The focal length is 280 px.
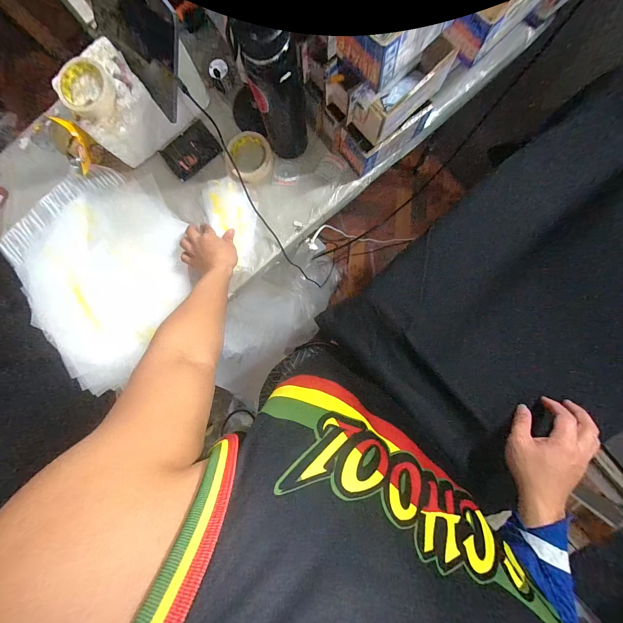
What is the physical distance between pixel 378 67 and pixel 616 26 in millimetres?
544

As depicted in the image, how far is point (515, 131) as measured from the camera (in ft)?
2.376

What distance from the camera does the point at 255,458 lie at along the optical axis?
0.173m

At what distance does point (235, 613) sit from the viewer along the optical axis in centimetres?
11.1

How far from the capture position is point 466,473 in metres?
0.430

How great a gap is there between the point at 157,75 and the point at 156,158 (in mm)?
148

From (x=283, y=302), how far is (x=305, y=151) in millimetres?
431

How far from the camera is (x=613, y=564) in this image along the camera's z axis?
44.9 cm

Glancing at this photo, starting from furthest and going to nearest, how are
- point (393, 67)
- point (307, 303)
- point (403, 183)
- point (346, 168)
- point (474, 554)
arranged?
1. point (403, 183)
2. point (307, 303)
3. point (346, 168)
4. point (393, 67)
5. point (474, 554)

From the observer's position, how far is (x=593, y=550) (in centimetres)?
47.1

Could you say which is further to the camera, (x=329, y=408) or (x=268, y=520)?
(x=329, y=408)

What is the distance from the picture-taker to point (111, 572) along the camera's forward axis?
0.365ft

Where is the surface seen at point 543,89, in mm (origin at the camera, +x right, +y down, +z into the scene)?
(545, -519, 647)

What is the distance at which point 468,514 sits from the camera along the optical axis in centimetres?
24.3

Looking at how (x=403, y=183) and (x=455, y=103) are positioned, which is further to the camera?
(x=403, y=183)

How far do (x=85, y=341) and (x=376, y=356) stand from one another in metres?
0.622

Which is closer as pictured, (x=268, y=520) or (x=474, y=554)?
(x=268, y=520)

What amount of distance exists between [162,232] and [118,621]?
62.6 cm

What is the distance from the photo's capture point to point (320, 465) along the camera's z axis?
7.03 inches

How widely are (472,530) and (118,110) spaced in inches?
30.44

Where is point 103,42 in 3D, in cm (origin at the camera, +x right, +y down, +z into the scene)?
(-38.1, -49.3, 50.5)

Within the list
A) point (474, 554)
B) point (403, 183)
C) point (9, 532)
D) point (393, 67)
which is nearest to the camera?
point (9, 532)

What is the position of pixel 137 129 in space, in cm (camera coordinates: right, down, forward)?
(-34.2, -35.8, 54.3)
